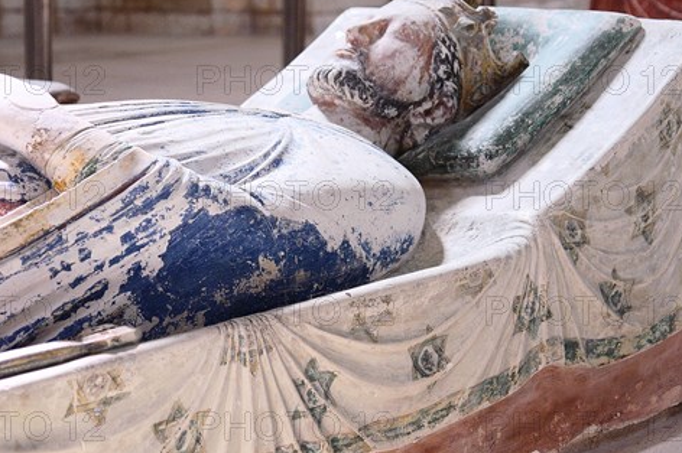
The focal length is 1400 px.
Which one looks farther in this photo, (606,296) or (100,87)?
(100,87)

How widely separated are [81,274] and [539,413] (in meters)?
1.15

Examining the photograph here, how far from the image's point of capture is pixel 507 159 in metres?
3.25

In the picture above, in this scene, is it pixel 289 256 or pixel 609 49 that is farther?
pixel 609 49

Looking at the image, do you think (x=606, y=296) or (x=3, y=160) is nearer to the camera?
(x=3, y=160)

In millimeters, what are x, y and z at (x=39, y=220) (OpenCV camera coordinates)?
(-522, -11, 2417)

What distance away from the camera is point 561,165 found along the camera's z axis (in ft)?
10.4

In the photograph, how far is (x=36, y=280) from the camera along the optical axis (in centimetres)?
241

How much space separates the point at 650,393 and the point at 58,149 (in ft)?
5.24

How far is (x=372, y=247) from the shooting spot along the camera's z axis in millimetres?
2830

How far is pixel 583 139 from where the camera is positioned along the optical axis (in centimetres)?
323

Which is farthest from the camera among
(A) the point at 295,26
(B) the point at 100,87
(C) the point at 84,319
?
(B) the point at 100,87

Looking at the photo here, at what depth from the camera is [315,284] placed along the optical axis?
2.72m

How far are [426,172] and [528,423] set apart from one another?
0.65 m

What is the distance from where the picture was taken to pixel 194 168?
2737mm

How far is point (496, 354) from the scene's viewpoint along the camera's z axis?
2909mm

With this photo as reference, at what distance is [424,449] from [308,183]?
1.94 feet

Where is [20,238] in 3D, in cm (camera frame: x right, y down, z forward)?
(-55, 2, 240)

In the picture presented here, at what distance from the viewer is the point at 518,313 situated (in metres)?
2.93

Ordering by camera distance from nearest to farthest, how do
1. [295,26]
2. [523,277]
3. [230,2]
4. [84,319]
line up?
1. [84,319]
2. [523,277]
3. [295,26]
4. [230,2]

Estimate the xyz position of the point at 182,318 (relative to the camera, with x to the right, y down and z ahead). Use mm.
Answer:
(-291, 169, 2563)

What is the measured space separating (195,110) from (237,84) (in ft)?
20.2

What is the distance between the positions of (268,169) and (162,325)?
16.9 inches
